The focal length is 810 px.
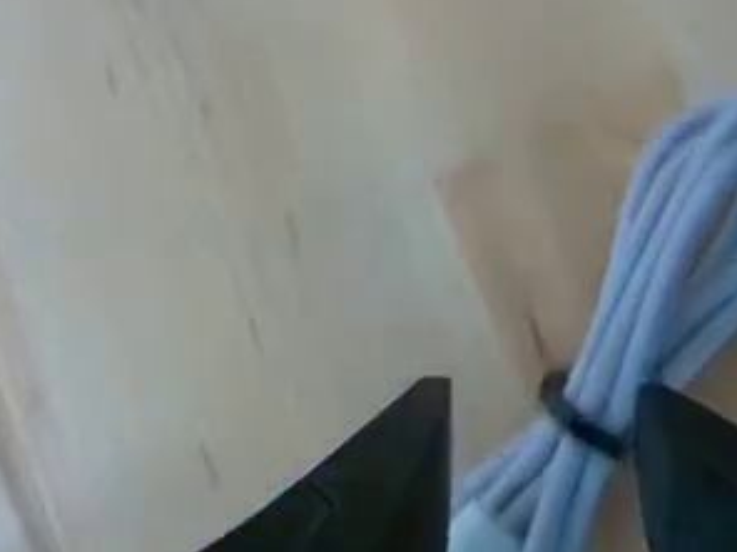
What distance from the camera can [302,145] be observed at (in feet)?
0.484

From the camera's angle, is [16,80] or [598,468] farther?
[16,80]

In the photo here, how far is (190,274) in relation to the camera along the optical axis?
0.505 ft

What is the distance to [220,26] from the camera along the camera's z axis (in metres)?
0.155

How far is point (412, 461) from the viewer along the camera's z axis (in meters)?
0.081

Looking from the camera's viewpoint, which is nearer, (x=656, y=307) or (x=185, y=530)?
(x=656, y=307)

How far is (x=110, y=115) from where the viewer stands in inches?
6.37

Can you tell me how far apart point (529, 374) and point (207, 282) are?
0.061 meters

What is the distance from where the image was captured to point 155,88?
0.159 meters

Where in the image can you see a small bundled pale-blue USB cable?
(713, 230)

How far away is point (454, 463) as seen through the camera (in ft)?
0.441

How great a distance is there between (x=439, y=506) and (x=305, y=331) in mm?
59

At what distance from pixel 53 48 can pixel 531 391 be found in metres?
0.115

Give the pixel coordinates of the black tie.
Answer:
(524, 506)

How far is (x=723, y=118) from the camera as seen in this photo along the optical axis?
11.7cm

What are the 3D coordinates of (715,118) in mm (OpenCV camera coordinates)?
(53, -24, 118)

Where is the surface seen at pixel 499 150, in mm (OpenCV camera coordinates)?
(22, -21, 135)
